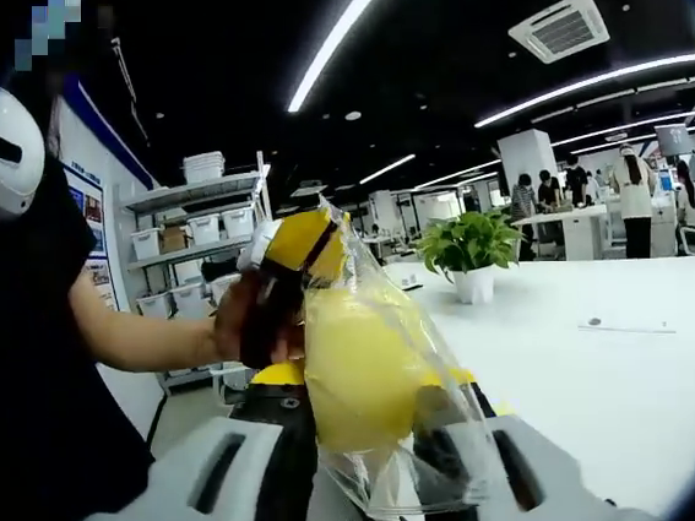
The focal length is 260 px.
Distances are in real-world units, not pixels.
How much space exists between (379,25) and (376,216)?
434.5 cm

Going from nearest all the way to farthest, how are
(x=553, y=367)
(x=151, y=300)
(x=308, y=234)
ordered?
(x=308, y=234) < (x=553, y=367) < (x=151, y=300)

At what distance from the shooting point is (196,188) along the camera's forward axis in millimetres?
1941

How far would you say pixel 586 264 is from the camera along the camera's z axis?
73.5 cm

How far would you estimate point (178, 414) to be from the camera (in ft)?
4.931

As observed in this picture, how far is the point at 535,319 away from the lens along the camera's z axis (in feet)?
1.819

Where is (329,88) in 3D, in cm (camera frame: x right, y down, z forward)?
(-25.0, -200.2, 254.5)

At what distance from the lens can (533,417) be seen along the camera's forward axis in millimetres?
269

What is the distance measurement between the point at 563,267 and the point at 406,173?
5.243 meters

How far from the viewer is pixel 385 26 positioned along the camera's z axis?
5.052ft

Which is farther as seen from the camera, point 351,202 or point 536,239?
point 351,202

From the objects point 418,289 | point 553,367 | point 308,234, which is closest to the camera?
point 308,234

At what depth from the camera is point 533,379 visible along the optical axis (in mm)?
352

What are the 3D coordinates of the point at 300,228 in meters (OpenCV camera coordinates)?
(-0.025, -0.017, 0.136)

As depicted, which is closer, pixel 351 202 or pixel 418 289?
pixel 418 289

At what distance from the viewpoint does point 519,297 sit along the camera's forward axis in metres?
0.731

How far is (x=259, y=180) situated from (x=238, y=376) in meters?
1.737

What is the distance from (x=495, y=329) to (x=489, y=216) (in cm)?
38.4

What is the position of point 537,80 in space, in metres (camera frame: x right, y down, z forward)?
(2.600, -2.485, 2.171)

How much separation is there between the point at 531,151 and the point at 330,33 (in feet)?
16.097

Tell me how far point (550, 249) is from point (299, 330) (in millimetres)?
3942

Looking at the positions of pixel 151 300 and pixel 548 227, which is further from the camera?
pixel 548 227

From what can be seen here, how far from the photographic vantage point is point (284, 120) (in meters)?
3.106
